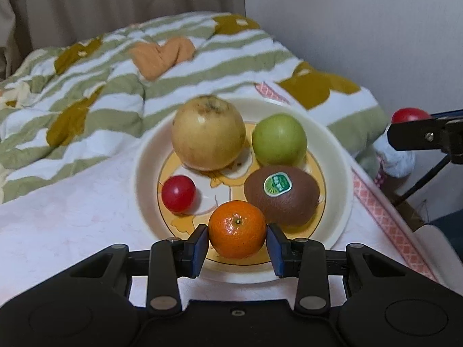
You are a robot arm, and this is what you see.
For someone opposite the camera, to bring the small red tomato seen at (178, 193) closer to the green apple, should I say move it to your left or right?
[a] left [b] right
[a]
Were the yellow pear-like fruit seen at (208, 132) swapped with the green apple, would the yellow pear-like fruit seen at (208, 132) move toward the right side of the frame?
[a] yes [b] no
[a]
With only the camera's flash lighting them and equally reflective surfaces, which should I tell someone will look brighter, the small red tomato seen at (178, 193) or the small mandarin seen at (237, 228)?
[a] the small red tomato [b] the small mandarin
[b]
